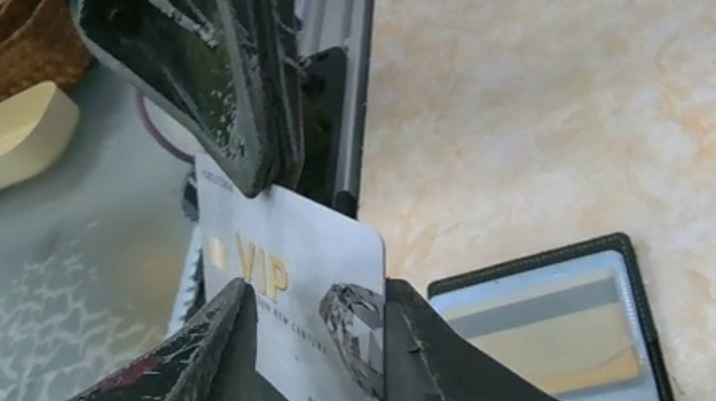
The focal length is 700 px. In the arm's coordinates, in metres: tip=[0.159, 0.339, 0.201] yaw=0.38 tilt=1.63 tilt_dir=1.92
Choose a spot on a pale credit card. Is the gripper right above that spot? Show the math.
Pale credit card: pixel (280, 239)
Spot straight below the gripper: (320, 291)
Gap right in the image ≈ -0.007 m
Gap up in the image ≈ 0.012 m
Image right, in the arm's axes = (cos(yaw), sin(yaw)) = (cos(0.38), sin(0.38)) = (0.929, 0.371)
Image up, in the arm's axes = (-sin(yaw), cos(yaw)) = (-0.371, 0.929)
Move = gap right × image right + gap up × image up = -0.007 × (0.929, 0.371) + 0.012 × (-0.371, 0.929) = (-0.011, 0.009) m
New position = tip + move = (0.159, 0.339) + (-0.011, 0.009) = (0.148, 0.348) m
Distance to move = √((-0.011)² + 0.009²) = 0.014 m
Lined up (within 0.02 m)? 0.014 < 0.02, so yes
